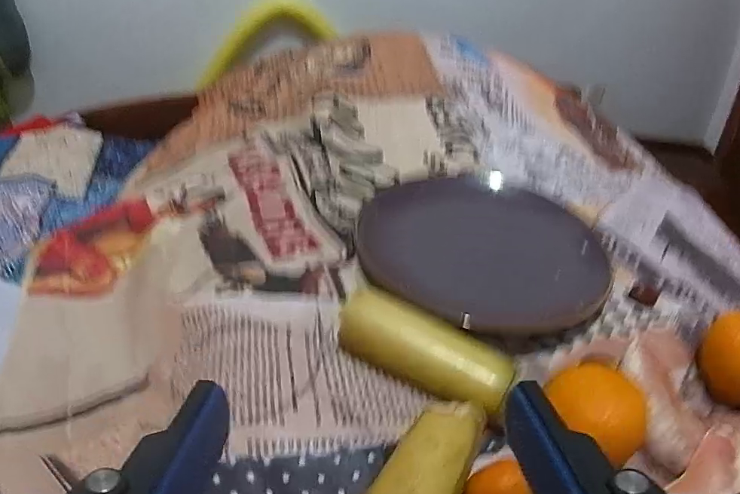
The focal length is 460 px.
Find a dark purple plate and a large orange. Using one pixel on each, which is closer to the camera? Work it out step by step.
Dark purple plate: at (503, 262), depth: about 33.6 cm
Large orange: at (591, 395), depth: about 20.1 cm
Comparison: 20.1 < 33.6
Answer: large orange
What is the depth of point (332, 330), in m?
0.277
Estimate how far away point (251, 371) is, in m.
0.239
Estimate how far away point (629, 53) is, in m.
1.579
